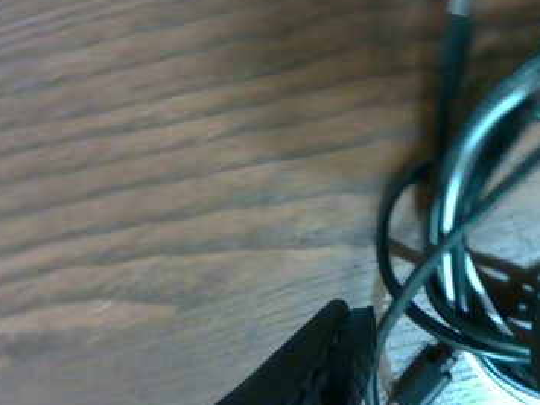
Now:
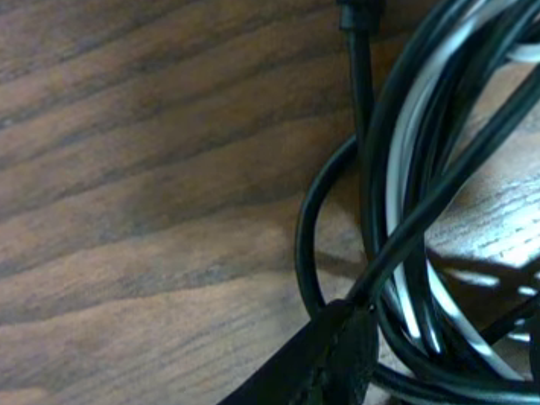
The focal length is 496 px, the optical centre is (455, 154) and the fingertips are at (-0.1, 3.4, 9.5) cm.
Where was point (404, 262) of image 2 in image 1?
[450, 251]
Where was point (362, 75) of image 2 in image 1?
[442, 117]
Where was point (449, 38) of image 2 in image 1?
[505, 101]
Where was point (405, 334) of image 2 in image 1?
[445, 298]
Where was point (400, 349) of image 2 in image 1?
[440, 308]
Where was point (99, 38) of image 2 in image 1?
[271, 69]
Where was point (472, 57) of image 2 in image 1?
[518, 115]
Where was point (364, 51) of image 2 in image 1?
[445, 101]
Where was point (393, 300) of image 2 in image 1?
[439, 275]
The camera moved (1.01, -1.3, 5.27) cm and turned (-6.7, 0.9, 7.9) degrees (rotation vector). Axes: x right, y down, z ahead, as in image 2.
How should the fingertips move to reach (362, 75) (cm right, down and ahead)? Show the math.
In image 1: (442, 117)
Lens distortion: small
Without the rotation = (442, 117) rotated by (6.7, -0.9, -7.9) degrees = (425, 61)
Disparity in x = 425 - 362 = 63 px
Pixels from centre = 425 - 455 = -30 px
Depth = (focal length × move right - pixels from centre × move ahead) / disparity = (496 × 1.01 - (-30) × 5.27) / 63 = (500.96 - (-158.1)) / 63 = 659.06 / 63 = 10.5 cm
Right of the camera = (x - centre x) × depth / focal length = (362 - 455) × 10.5 / 496 = -2.0 cm
Down from the camera = (y - centre y) × depth / focal length = (75 - 154) × 10.5 / 496 = -1.7 cm
From the fingertips = (right, down, depth) - fingertips = (-2.0, -1.7, 10.5) - (-0.1, 3.4, 9.5) = (-1.9, -5.1, 1.0) cm
Between the fingers? no
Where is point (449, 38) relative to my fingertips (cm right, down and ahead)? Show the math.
In image 1: (505, 101)
Lens distortion: small
Without the rotation = (505, 101) rotated by (6.7, -0.9, -7.9) degrees = (486, 36)
Disparity in x = 486 - 449 = 37 px
Pixels from centre = 486 - 455 = 31 px
Depth = (focal length × move right - pixels from centre × move ahead) / disparity = (496 × 1.01 - 31 × 5.27) / 37 = (500.96 - 163.37) / 37 = 337.59 / 37 = 9.1 cm
Right of the camera = (x - centre x) × depth / focal length = (449 - 455) × 9.1 / 496 = -0.1 cm
Down from the camera = (y - centre y) × depth / focal length = (38 - 154) × 9.1 / 496 = -2.1 cm
From the fingertips = (right, down, depth) - fingertips = (-0.1, -2.1, 9.1) - (-0.1, 3.4, 9.5) = (0.0, -5.5, -0.4) cm
Between the fingers? no
